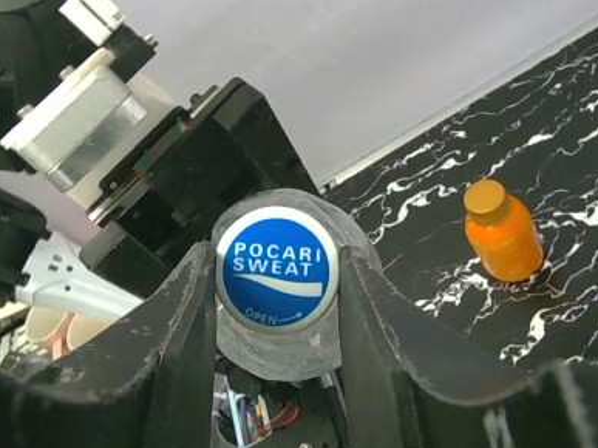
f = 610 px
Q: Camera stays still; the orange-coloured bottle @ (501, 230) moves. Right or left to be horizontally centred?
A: left
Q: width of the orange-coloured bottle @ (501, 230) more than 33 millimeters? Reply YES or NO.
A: YES
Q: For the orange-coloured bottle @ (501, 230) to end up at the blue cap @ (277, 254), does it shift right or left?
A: left
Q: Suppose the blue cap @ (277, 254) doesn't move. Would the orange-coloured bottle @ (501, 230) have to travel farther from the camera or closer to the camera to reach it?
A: closer
